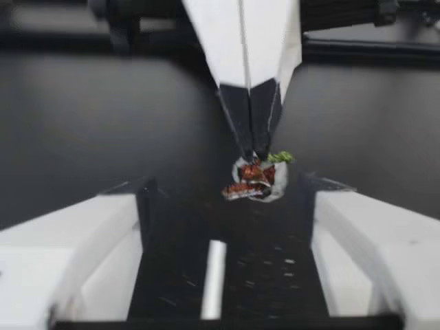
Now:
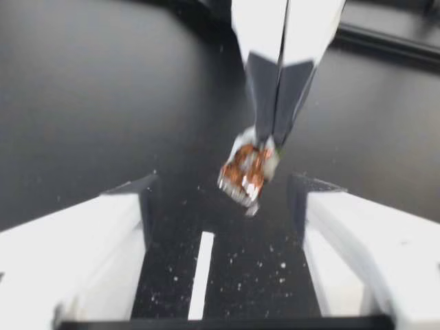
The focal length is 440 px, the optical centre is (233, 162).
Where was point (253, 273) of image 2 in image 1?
[263, 273]
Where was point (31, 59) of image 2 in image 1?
[50, 116]
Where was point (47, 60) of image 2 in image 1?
[64, 114]
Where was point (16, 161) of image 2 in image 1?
[45, 203]
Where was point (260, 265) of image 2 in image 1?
[269, 264]
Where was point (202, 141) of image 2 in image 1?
[206, 163]
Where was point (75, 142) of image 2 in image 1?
[94, 180]
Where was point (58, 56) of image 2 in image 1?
[73, 110]
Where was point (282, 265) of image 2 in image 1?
[290, 262]
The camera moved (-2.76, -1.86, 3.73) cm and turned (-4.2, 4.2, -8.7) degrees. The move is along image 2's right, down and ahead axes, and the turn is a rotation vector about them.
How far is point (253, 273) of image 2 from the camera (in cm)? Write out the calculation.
Same point in image 1: (263, 273)
Lens distortion: small
Corrected for the turn = (263, 273) rotated by (4.2, -4.2, 8.7) degrees = (216, 240)
Disparity in x = 216 - 253 = -37 px
Pixels from centre = 216 - 233 = -17 px
Depth = (focal length × move right - pixels from centre × move ahead) / disparity = (440 × (-2.76) - (-17) × 3.73) / (-37) = (-1214.4 - (-63.41)) / (-37) = -1150.99 / (-37) = 31.1 cm
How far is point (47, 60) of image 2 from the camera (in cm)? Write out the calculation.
Same point in image 1: (64, 114)
Lens distortion: small
Corrected for the turn = (64, 114) rotated by (4.2, -4.2, 8.7) degrees = (36, 50)
Disparity in x = 36 - 47 = -11 px
Pixels from centre = 36 - 233 = -197 px
Depth = (focal length × move right - pixels from centre × move ahead) / disparity = (440 × (-2.76) - (-197) × 3.73) / (-11) = (-1214.4 - (-734.81)) / (-11) = -479.59 / (-11) = 43.6 cm
